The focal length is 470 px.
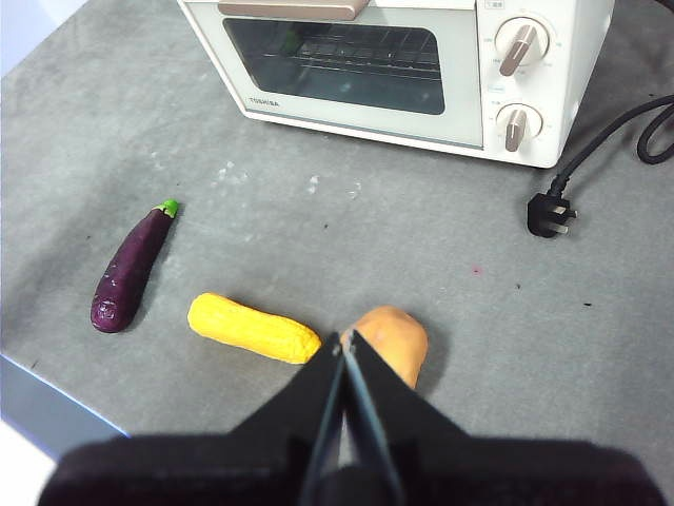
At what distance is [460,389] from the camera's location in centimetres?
36.7

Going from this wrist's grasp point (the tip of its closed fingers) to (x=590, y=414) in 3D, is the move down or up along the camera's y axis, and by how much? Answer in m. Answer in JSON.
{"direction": "down", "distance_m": 0.089}

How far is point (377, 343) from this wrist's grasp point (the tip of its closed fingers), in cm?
21.5

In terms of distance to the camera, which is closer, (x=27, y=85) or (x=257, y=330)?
(x=257, y=330)

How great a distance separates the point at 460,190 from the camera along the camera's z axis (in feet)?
1.535

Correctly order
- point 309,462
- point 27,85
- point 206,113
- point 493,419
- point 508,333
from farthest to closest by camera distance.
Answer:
point 27,85
point 206,113
point 508,333
point 493,419
point 309,462

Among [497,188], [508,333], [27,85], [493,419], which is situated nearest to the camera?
[493,419]

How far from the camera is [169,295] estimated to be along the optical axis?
49.1 centimetres

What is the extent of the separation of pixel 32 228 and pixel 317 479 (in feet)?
2.164

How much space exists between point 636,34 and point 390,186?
321mm

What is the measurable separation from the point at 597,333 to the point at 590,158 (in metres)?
0.177

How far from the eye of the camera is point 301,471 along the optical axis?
0.067 m

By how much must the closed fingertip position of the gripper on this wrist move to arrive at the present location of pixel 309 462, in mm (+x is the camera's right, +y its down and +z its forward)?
(-5, 7, -60)

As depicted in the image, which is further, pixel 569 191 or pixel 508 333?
pixel 569 191

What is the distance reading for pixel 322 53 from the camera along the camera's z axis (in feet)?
1.447

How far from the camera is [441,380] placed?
0.375 m

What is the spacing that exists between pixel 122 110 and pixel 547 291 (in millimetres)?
631

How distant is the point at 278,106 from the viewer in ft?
1.752

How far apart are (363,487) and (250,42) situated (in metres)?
0.475

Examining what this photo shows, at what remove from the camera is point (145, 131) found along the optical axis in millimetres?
659

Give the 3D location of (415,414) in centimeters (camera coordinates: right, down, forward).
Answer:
(1.3, 3.0, 8.7)

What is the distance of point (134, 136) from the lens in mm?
660

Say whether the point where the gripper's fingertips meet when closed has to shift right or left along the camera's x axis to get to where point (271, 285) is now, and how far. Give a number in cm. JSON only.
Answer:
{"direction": "left", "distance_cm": 7.3}

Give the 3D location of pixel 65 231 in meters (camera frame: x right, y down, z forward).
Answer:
(-0.344, -0.025, 0.588)

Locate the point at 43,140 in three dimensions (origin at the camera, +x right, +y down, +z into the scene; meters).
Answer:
(-0.450, -0.165, 0.712)

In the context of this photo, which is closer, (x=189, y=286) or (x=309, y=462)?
(x=309, y=462)

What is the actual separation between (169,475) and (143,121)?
0.706 meters
